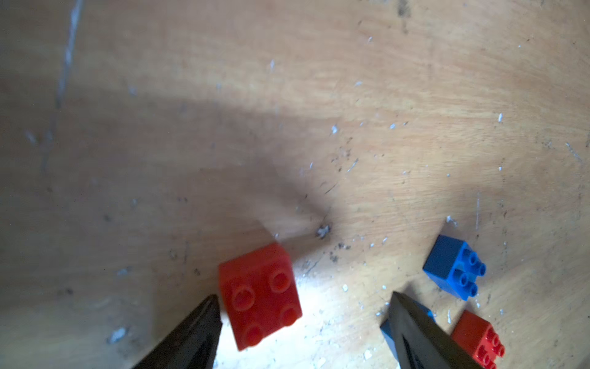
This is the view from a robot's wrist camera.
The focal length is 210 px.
What direction, left or right, puts the gripper in line with the glossy red square brick at <260, 295>?
a. left b. right
a
Given the wrist camera frame, should the end effector be moved up or down to point directly at the glossy red square brick at <260, 295>?
a. up b. down
a
